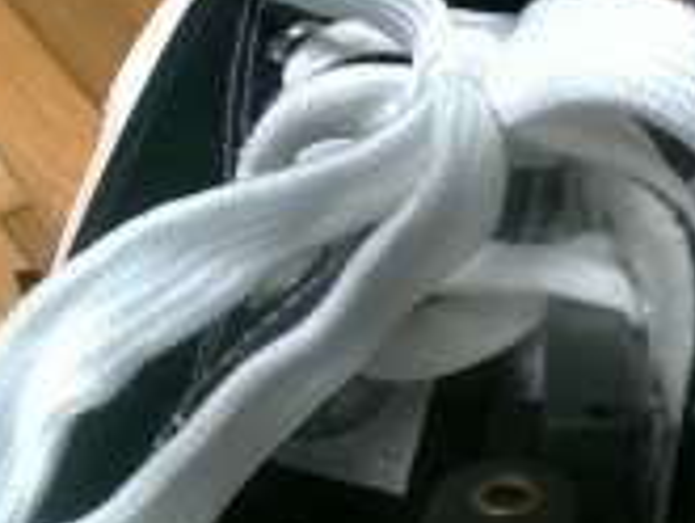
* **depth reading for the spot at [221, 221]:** 3.8 in
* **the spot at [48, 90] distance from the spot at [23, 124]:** 0.4 in
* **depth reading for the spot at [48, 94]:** 8.1 in
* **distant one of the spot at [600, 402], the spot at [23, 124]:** the spot at [23, 124]
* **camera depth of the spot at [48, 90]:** 8.1 in
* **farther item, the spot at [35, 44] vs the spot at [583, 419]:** the spot at [35, 44]
